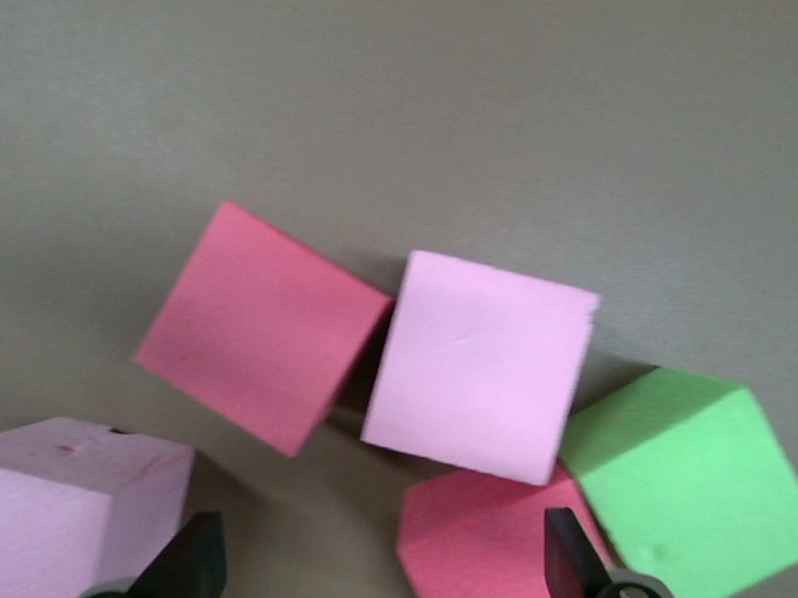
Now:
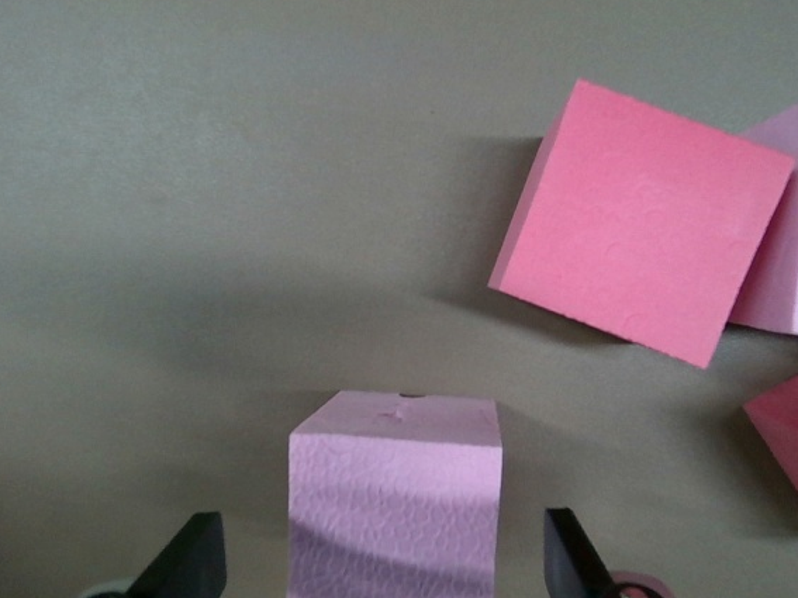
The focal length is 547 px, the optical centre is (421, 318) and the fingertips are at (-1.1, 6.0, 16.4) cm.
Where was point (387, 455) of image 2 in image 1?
[13, 486]
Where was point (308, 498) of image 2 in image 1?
out of view
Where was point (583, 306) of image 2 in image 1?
[198, 387]
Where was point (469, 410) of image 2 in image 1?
[149, 454]
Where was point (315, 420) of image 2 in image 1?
out of view
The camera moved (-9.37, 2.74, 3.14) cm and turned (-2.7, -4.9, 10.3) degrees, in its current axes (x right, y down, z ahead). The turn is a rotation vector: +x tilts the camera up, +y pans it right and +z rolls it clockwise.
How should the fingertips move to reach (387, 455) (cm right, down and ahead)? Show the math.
Match in image 1: (13, 486)
Lens distortion: small
Without the rotation = (13, 486) rotated by (2.7, 4.9, -10.3) degrees = (118, 511)
Parallax in x = 118 - 387 = -269 px
Pixels from centre = 118 - 421 = -303 px
Depth = (focal length * move right - pixels from centre * move ahead) / parallax = (547 * (-9.37) - (-303) * 3.14) / (-269) = (-5125.39 - (-951.42)) / (-269) = -4173.97 / (-269) = 15.5 cm
Right of the camera = (x - centre x) * depth / focal length = (387 - 421) * 15.5 / 547 = -1.0 cm
Down from the camera = (y - centre y) * depth / focal length = (455 - 318) * 15.5 / 547 = 3.9 cm
From the fingertips = (right, down, depth) - fingertips = (-1.0, 3.9, 15.5) - (-1.1, 6.0, 16.4) = (0.1, -2.1, -0.9) cm
Is that point where the fingertips would close? no
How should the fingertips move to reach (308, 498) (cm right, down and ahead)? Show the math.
Match in image 1: out of view, so can't triangulate
Depth: about 15.4 cm
Right of the camera = (x - centre x) * depth / focal length = (308 - 421) * 15.4 / 547 = -3.2 cm
Down from the camera = (y - centre y) * depth / focal length = (498 - 318) * 15.4 / 547 = 5.1 cm
From the fingertips = (right, down, depth) - fingertips = (-3.2, 5.1, 15.4) - (-1.1, 6.0, 16.4) = (-2.1, -0.9, -1.0) cm
Is that point where the fingertips would close? maybe
